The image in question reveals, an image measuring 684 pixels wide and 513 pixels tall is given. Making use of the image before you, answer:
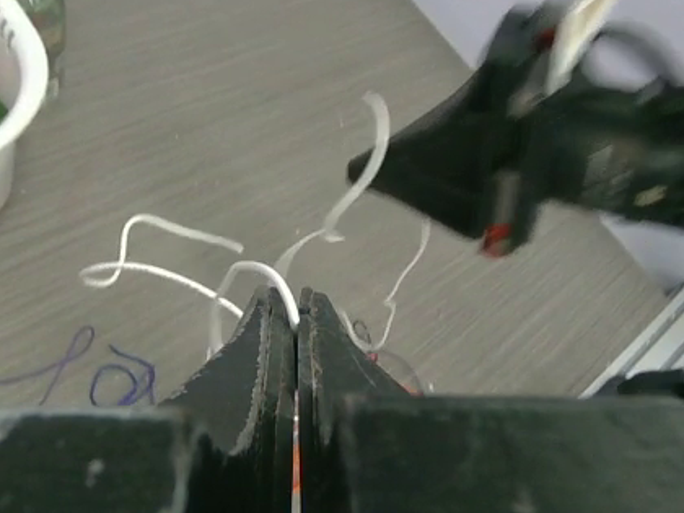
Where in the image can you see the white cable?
(163, 272)

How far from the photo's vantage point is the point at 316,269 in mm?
614

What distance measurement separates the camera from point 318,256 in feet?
2.04

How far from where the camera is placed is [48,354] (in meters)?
0.49

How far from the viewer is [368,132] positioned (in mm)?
723

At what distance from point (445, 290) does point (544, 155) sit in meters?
0.41

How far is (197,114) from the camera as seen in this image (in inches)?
25.32

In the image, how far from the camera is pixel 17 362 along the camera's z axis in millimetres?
474

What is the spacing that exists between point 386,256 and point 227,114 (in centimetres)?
22.1

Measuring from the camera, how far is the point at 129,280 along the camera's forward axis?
537 mm

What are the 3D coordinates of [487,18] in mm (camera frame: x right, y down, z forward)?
(194, -317, 846)

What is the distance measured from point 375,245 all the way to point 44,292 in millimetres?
314

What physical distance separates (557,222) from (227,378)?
738 millimetres

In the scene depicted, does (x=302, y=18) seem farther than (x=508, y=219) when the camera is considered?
Yes

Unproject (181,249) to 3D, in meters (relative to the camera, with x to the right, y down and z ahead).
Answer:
(-0.144, -0.006, 0.569)

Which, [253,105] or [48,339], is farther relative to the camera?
[253,105]

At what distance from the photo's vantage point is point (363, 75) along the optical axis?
0.76 m

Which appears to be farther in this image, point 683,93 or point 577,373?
point 577,373
